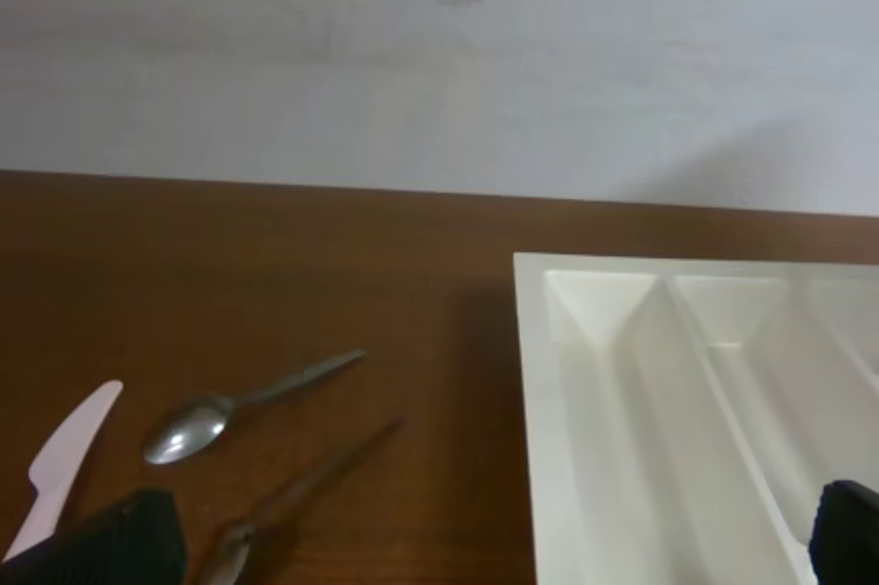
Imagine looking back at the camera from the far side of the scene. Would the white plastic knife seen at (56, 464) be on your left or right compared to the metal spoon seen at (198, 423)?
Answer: Right.
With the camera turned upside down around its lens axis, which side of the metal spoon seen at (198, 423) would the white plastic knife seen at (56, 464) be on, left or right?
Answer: Right.
